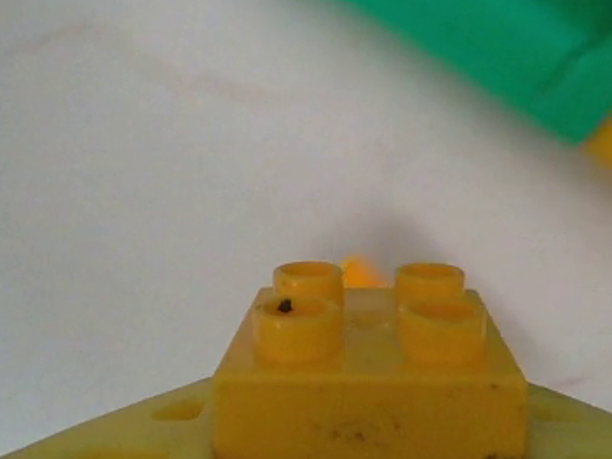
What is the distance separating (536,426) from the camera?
0.078 metres

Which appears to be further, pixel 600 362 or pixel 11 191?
pixel 11 191

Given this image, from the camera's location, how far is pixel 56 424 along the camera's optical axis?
0.716 ft

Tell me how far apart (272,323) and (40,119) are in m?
0.175

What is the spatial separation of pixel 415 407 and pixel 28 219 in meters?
0.182

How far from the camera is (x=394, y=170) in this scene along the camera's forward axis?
8.25 inches

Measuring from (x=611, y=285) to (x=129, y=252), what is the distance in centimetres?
14.7

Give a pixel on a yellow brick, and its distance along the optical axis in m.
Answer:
(368, 405), 0.072 m

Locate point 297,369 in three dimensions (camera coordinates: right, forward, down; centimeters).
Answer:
(-0.1, 7.4, 1.5)

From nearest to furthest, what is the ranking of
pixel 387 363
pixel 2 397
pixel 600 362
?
pixel 387 363 < pixel 600 362 < pixel 2 397

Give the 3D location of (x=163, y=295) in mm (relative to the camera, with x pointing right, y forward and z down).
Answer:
(-43, 216, 20)

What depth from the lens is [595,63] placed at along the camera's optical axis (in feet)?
0.513

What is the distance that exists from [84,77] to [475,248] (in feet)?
0.444

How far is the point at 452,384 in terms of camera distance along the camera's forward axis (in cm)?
7.2

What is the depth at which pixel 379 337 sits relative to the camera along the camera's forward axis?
82 mm

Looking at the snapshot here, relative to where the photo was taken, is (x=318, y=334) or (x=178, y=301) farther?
(x=178, y=301)

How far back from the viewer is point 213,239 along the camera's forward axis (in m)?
0.215

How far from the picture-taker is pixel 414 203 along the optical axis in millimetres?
209
